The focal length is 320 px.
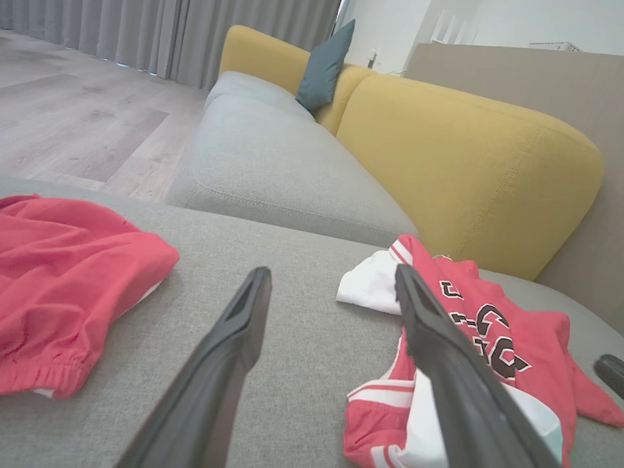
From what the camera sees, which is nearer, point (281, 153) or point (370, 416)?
point (370, 416)

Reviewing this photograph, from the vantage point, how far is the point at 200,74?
3.299m

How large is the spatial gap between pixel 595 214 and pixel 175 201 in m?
0.939

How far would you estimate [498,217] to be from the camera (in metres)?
0.664

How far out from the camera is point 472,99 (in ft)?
2.726

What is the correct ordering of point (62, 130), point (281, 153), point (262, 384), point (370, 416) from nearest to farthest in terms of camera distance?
point (370, 416) → point (262, 384) → point (281, 153) → point (62, 130)

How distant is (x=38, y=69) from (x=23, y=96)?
663 mm

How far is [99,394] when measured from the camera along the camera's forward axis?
7.25 inches

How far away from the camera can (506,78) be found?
1069 mm

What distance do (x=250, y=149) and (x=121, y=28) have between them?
125.90 inches

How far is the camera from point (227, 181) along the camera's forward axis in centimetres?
61.0

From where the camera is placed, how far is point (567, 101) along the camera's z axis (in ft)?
2.762

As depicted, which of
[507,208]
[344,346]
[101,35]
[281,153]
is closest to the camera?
[344,346]

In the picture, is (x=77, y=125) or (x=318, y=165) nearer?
(x=318, y=165)

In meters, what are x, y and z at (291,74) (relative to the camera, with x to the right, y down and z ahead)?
(-0.160, -1.275, 2.596)

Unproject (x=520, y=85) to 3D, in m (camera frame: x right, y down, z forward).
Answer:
(0.686, -0.492, 1.009)

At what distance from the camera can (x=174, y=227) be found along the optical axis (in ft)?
1.206

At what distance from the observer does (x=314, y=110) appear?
190.9 centimetres

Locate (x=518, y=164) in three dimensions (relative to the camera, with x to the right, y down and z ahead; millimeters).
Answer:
(422, -144, 626)

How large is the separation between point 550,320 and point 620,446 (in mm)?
136

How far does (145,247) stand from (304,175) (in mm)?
500

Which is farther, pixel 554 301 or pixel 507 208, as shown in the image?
pixel 507 208

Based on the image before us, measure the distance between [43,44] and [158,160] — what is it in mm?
2413
